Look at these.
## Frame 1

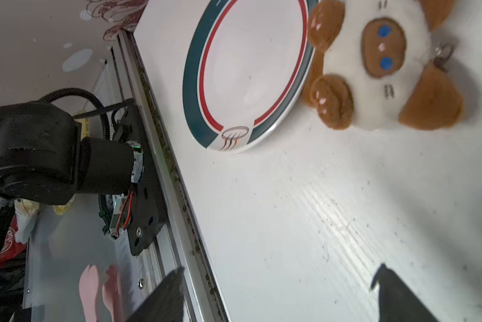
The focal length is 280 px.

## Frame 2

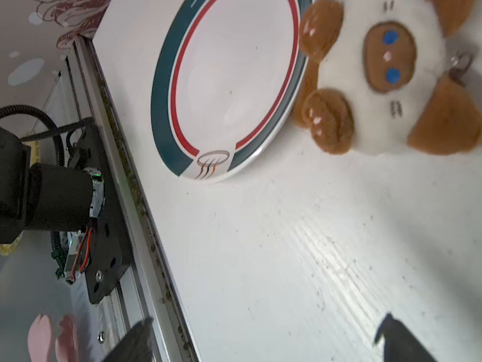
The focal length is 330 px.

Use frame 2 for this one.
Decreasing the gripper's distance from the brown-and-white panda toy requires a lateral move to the right.
